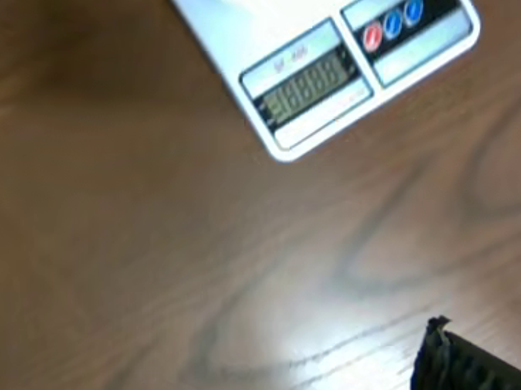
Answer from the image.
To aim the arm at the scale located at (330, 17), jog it 0.076 m right and 0.045 m up.
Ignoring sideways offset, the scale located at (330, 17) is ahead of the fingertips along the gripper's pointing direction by 0.224 m.
